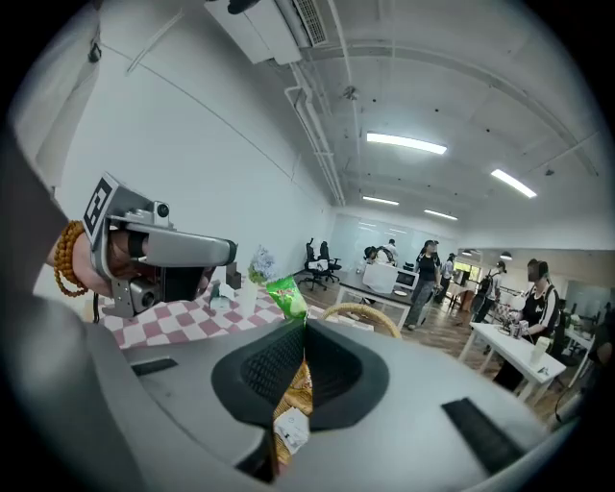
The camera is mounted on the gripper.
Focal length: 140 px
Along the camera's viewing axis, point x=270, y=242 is 2.31 m out.
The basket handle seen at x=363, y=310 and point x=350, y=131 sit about 3.56 m from each other.
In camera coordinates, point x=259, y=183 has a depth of 1.77 m.
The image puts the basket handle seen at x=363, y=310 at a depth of 0.17 m.
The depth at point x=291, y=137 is 2.09 m.
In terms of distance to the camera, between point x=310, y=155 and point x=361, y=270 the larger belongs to point x=310, y=155.
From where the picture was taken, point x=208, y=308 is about 0.54 m away.
